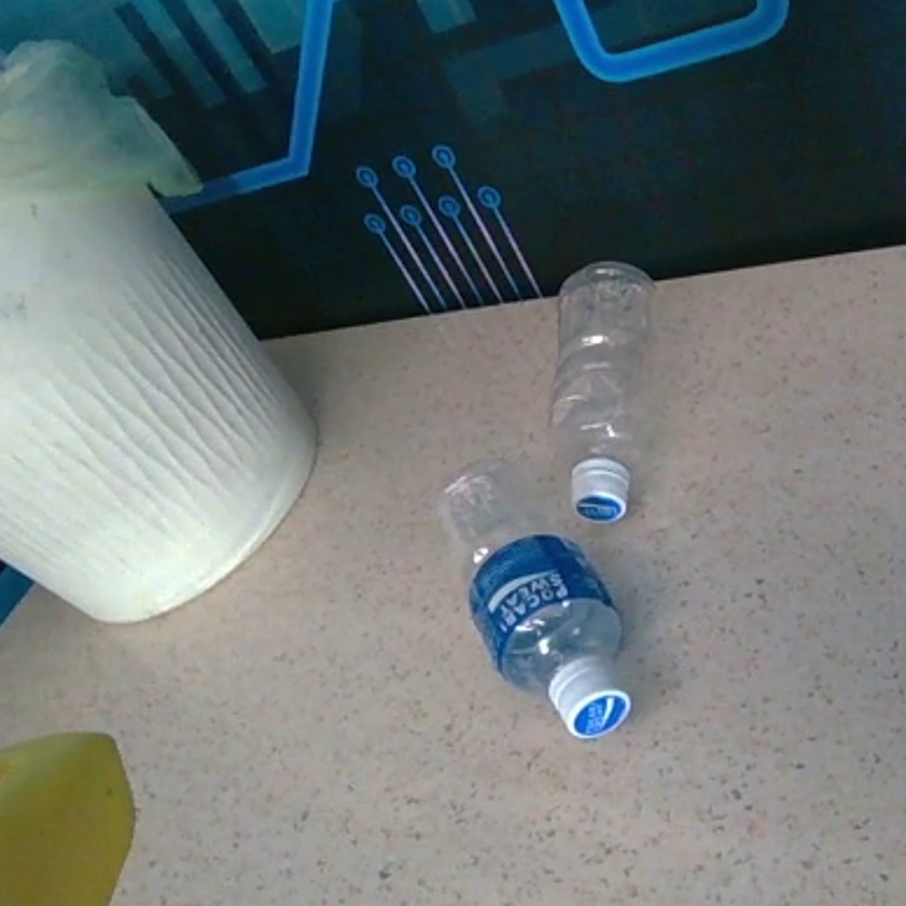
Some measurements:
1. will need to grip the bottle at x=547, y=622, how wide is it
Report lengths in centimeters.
6.1 cm
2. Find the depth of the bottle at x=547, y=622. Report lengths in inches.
15.9 in
